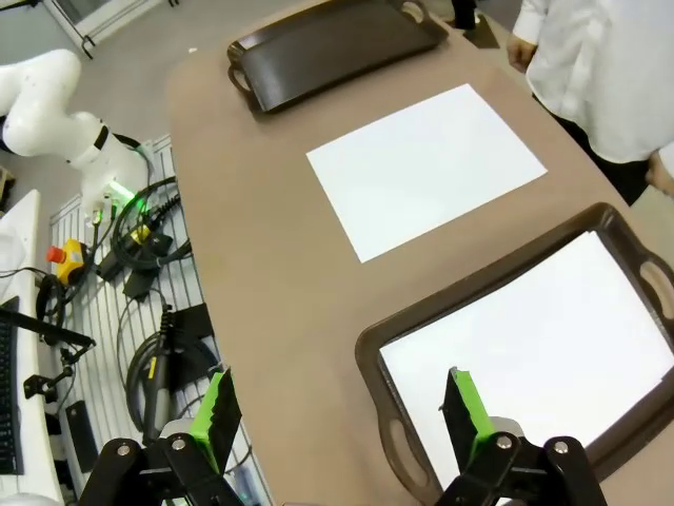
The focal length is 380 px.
### What's the camera depth reading for pixel (383, 252)? (in centimeters) Roughly is fine.
48 centimeters.

### Distance of the emergency stop button at (60, 256) from camera < 100 centimeters? (Y/N)
Y.

### depth from camera for pixel (325, 200)
(in centimeters) Roughly is fine.
53 centimeters.

### how far away is the emergency stop button at (60, 256) from pixel (456, 78)
(in centimeters) Roughly is fine.
91 centimeters.

### Based on this photo, what's the distance between pixel (492, 49) and pixel (499, 265)? (in centimeters) Roughly is fine.
192 centimeters.

### How far off is pixel (221, 96) from whoever took this picture? (in centimeters) Roughly is fine.
69 centimeters.

### Check which of pixel (292, 216) and pixel (492, 49) is farther from the camera.
Pixel (492, 49).

